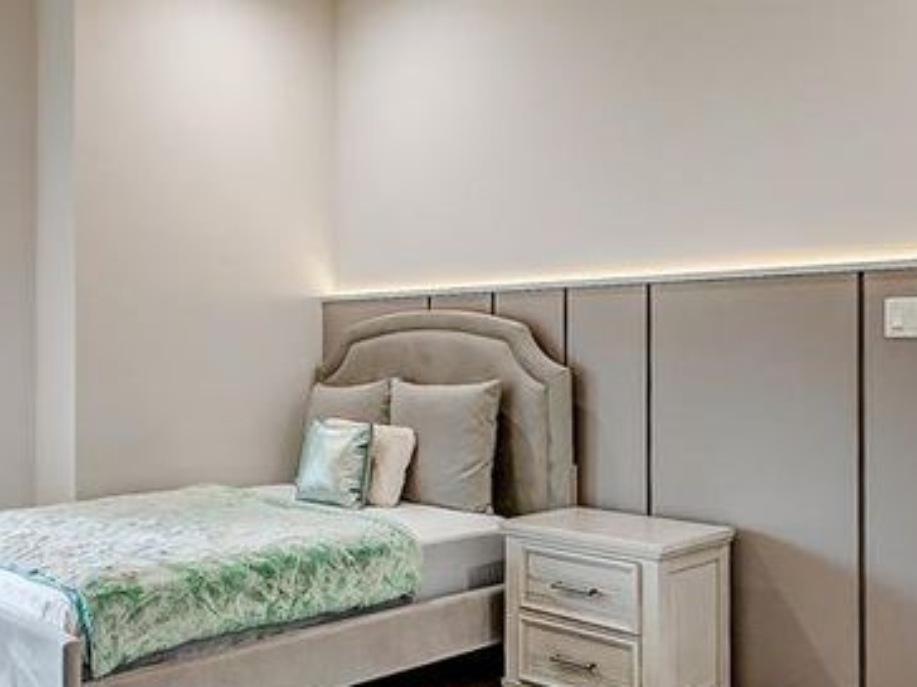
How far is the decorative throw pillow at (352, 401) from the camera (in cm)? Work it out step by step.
Endpoints: (306, 401), (387, 401)
Physical size ≈ 36.6 cm
Size in pixels = 387 - 306 = 81 px
Focal length ≈ 1000 px
Depth = focal length · physical size / size in pixels = 1000 · 36.6 / 81 = 451.9 cm
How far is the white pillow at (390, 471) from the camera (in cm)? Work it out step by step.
Endpoints: (395, 425), (385, 508)
Physical size ≈ 33.9 cm
Size in pixels = √((395 - 385)² + (508 - 425)²) = 84 px
Depth = focal length · physical size / size in pixels = 1000 · 33.9 / 84 = 403.6 cm
